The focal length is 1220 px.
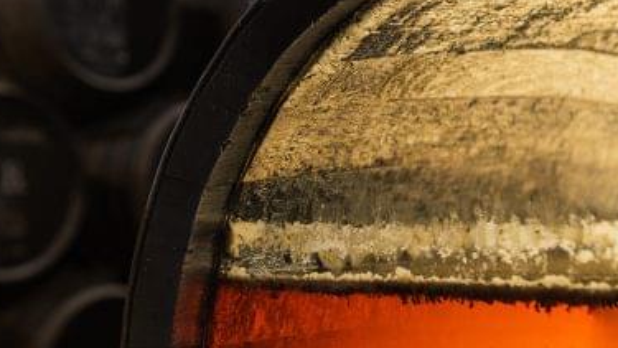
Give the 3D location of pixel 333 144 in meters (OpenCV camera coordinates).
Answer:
(0.03, -0.03, 1.32)

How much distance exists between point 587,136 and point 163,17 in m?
3.68

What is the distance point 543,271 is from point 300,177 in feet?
0.98

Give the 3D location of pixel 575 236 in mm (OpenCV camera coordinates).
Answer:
(298, 70, 1394)

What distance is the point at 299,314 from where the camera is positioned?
1321 mm

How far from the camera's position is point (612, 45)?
1246 millimetres

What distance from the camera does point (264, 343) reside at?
1.30 m

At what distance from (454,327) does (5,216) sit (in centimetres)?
302

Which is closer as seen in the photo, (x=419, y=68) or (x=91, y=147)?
(x=419, y=68)

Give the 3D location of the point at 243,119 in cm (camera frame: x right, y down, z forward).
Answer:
(-7, -5, 124)

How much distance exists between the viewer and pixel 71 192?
4379 mm

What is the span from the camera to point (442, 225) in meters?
1.39

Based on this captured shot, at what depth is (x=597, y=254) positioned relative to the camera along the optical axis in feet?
4.48

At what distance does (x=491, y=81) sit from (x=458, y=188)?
0.14 metres

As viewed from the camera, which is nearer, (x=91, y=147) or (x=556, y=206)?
(x=556, y=206)

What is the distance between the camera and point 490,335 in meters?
1.44

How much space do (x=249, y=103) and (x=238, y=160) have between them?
0.22 feet

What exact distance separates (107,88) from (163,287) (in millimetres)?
3518

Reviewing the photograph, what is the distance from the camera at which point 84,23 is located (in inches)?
184

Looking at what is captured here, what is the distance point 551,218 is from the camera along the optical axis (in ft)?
4.63
